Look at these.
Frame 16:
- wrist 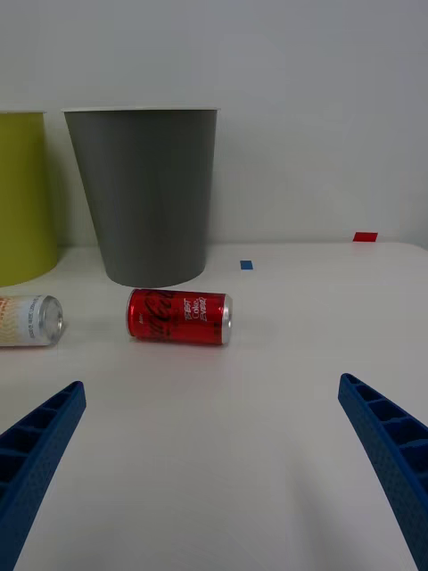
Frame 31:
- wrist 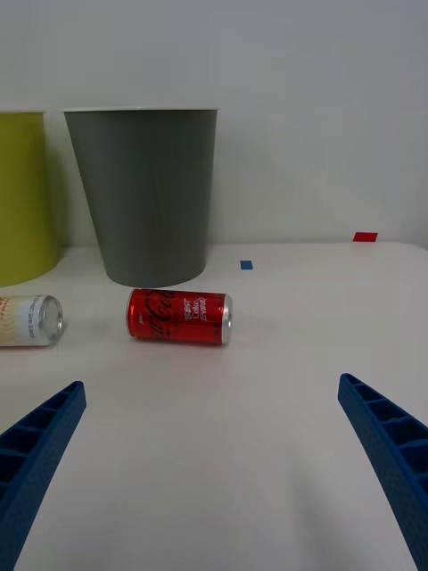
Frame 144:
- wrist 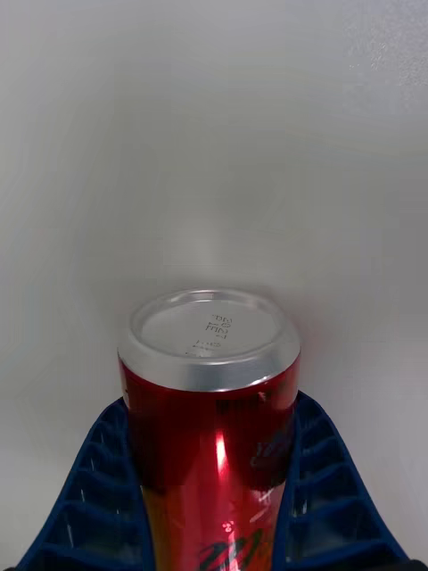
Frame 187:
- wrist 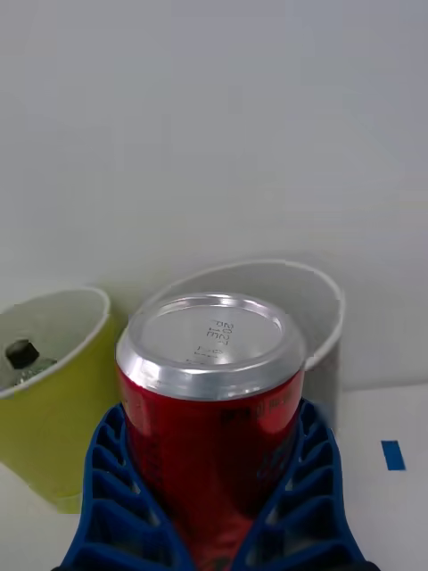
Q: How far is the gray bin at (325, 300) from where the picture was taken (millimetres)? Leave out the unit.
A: 370
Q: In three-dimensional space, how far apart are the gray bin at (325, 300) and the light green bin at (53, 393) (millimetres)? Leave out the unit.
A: 289
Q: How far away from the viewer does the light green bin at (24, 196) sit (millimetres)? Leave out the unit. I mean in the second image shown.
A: 477
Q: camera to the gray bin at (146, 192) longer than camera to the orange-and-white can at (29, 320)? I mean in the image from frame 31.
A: yes
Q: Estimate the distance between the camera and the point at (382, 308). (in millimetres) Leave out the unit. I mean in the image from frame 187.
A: 430
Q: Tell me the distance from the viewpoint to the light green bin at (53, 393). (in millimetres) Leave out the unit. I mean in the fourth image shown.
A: 337
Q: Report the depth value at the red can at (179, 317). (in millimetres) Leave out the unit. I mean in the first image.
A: 351
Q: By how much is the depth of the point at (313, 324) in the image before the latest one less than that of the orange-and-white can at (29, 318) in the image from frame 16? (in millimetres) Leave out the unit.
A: 218
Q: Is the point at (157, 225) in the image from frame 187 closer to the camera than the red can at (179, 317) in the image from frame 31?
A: no
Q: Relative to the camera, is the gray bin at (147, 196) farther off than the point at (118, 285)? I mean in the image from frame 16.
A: no
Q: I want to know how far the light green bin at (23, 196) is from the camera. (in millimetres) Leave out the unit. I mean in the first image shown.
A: 476
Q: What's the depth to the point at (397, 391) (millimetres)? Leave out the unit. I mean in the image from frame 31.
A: 310
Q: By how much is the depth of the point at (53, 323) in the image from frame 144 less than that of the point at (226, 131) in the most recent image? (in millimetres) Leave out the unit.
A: 200
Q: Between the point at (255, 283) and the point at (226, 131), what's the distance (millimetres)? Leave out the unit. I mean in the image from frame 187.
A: 170
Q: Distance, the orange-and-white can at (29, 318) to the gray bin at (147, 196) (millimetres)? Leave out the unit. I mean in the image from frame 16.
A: 198
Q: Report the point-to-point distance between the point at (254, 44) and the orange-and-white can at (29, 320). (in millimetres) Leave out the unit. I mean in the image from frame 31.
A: 500
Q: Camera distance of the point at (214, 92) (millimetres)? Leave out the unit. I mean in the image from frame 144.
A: 105
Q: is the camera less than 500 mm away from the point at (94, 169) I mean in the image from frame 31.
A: yes
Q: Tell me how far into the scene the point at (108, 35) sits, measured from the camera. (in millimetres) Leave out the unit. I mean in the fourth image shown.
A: 335
